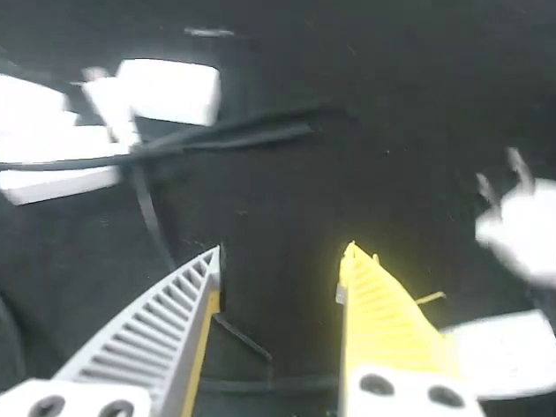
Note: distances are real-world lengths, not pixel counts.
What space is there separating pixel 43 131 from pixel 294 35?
6.54 inches

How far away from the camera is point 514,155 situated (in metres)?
0.251

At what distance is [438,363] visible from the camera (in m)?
0.075

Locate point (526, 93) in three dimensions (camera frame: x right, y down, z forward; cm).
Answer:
(16.7, -7.8, 27.4)

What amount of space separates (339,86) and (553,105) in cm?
14.7

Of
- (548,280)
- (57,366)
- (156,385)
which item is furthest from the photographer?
(57,366)

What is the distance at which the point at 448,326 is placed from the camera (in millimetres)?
201

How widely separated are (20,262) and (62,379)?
136mm

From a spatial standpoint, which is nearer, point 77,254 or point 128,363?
point 128,363

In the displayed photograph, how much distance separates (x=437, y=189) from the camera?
23.4 centimetres

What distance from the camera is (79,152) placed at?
7.61 inches

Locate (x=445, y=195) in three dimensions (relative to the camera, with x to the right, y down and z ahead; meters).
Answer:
(0.095, -0.008, 0.233)

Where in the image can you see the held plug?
[523, 227]

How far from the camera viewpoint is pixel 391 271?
0.687 feet

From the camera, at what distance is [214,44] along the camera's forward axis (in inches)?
10.07

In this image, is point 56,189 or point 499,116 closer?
point 56,189

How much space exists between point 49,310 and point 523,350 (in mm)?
213

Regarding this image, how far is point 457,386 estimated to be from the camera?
0.069m
